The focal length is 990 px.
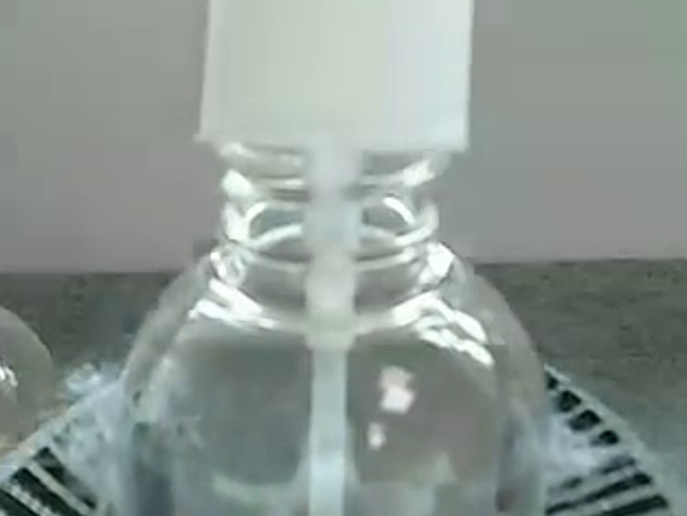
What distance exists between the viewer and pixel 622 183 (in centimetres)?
38.7

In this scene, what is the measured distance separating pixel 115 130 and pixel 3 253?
0.073m

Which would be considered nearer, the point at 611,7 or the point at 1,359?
the point at 1,359

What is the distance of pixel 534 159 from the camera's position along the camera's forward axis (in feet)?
1.258

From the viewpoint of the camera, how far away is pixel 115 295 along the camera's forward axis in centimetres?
37.9

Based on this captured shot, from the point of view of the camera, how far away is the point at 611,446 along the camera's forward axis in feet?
0.346

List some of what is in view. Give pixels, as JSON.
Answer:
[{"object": "capped bottle", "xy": [330, 462]}]

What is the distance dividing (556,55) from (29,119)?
19.9 cm

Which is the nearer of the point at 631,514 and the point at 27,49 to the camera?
the point at 631,514

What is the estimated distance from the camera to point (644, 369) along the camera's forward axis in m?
0.320

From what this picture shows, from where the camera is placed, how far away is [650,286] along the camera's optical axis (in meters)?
0.373

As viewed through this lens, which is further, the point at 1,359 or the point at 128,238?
the point at 128,238

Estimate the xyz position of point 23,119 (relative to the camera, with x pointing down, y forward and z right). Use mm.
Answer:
(-54, 374, -125)

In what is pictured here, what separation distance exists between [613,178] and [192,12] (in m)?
0.169

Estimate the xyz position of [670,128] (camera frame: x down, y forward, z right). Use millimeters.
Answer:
(-48, 379, 118)

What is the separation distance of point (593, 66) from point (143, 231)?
181mm

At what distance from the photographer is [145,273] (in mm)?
398

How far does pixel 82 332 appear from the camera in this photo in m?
0.351
